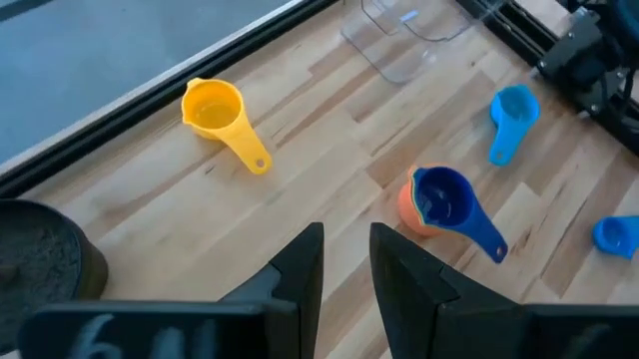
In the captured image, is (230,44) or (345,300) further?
(230,44)

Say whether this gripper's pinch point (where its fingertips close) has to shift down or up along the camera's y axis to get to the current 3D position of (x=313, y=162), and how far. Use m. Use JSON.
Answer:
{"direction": "up", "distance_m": 0.047}

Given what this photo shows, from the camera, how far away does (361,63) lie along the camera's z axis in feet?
1.659

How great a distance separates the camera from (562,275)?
17.35 inches

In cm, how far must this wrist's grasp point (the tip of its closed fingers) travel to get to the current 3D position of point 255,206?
30.6

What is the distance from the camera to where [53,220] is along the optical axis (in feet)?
0.903

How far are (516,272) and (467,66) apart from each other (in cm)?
33.7

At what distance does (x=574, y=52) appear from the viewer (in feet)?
1.772

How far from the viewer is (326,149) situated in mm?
444

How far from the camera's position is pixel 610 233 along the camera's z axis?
0.454m

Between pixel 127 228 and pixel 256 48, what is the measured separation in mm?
300

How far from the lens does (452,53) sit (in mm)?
547

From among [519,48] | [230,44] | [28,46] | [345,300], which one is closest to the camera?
[345,300]

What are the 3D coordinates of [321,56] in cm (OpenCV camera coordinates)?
(0.0, -19.4, 49.7)

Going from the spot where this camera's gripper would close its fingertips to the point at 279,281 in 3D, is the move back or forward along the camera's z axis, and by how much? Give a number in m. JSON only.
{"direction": "back", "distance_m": 0.044}

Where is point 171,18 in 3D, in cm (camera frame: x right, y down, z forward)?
(-68.9, -75.2, 146.7)

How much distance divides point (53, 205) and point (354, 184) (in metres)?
0.355

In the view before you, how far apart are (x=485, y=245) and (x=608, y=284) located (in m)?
0.229

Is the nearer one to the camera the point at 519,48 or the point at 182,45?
the point at 519,48

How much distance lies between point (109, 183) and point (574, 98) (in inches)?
27.72

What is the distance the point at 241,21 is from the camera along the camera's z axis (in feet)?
4.978

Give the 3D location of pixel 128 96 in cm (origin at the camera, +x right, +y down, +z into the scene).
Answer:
(-24.9, -11.1, 41.3)

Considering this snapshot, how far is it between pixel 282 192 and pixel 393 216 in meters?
0.150

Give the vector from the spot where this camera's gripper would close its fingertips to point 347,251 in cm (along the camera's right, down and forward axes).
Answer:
(2.2, 6.7, 29.2)

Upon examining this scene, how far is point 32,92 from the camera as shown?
1.255 metres

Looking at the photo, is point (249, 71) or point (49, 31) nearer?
point (249, 71)

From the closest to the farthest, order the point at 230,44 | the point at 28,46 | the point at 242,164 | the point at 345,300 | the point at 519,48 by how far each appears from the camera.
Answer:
the point at 345,300 → the point at 242,164 → the point at 230,44 → the point at 519,48 → the point at 28,46
